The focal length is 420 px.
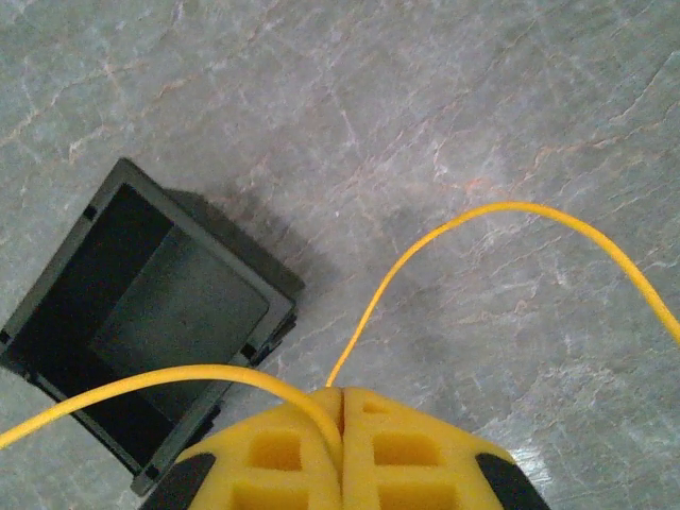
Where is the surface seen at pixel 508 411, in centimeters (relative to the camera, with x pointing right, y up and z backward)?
(10.8, -10.5, -27.1)

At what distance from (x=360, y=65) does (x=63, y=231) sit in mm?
249

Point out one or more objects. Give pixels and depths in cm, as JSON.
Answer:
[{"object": "table", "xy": [510, 128], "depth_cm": 26.0}, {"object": "black bin", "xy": [159, 308], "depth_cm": 29.8}]

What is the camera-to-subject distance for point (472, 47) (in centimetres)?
26.0

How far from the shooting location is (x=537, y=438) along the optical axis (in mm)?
270

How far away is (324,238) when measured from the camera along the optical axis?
0.922 feet

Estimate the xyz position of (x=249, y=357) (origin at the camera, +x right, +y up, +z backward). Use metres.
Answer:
(-0.048, -0.054, -0.210)

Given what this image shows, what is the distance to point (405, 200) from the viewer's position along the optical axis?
0.892 ft

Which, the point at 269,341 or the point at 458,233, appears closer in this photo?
the point at 269,341

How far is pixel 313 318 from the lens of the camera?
28.6 centimetres

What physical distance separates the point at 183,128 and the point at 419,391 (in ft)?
0.800

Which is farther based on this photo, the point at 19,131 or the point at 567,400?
the point at 19,131

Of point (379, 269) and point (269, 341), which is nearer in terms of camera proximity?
point (269, 341)

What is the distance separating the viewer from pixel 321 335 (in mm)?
286

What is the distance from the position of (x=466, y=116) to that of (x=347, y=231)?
0.106 metres

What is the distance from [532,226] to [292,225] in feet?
0.512

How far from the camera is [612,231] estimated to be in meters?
0.256

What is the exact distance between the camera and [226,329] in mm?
292
